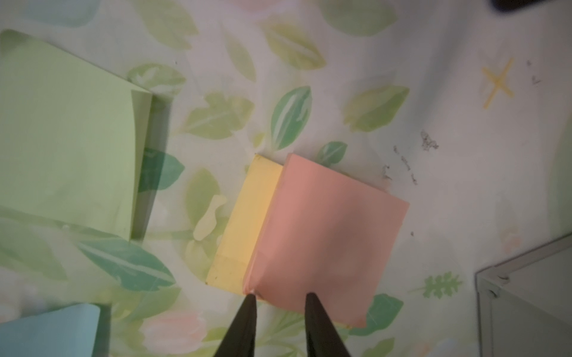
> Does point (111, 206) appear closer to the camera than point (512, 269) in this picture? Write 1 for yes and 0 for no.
1
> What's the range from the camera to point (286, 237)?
4.1 inches
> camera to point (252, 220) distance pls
5.0 inches
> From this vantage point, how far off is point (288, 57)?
4.5 inches
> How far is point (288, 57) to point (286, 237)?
3.7 inches
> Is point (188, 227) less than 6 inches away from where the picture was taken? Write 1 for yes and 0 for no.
1
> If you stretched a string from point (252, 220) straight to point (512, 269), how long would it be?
7.4 inches
